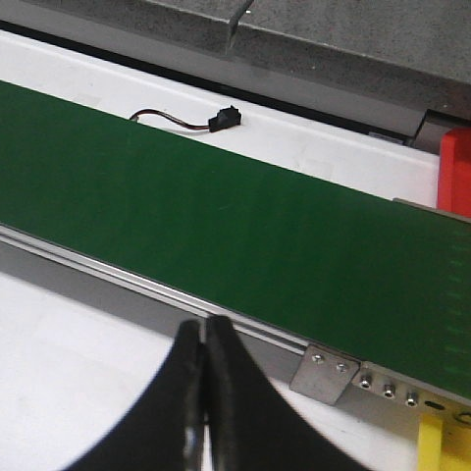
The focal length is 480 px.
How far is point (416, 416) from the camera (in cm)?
35.4
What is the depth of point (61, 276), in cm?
41.3
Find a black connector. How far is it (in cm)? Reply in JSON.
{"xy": [229, 117], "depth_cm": 55.2}
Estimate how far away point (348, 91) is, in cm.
53.6
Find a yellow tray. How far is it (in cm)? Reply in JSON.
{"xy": [449, 446], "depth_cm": 33.9}
